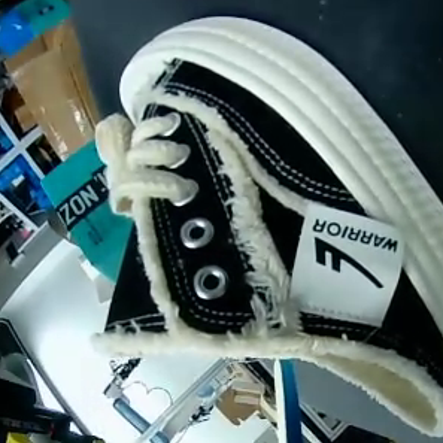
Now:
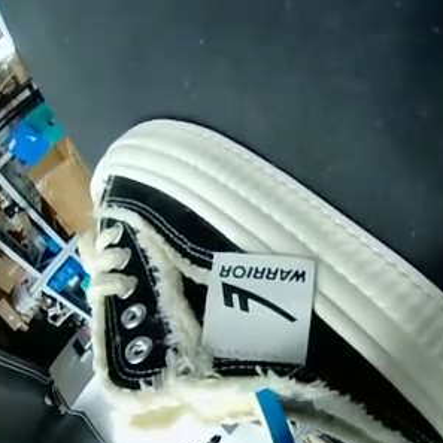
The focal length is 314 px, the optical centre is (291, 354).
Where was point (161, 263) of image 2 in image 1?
[238, 174]
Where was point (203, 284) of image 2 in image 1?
[293, 210]
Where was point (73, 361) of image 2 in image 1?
[4, 265]
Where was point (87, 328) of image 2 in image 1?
[23, 231]
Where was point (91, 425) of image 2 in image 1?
[14, 333]
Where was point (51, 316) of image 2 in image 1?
out of view
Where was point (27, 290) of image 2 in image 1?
out of view
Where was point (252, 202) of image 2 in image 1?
[364, 146]
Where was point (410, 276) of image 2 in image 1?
out of view
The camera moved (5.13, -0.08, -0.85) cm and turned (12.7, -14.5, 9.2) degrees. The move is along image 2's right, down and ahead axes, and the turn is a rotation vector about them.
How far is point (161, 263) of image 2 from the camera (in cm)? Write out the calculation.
Match in image 1: (238, 174)
Lens distortion: too large to triangulate
Depth by eye ≈ 11.2 cm
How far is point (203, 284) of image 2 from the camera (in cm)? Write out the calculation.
Match in image 1: (293, 210)
Lens distortion: too large to triangulate
Depth by eye ≈ 10.7 cm
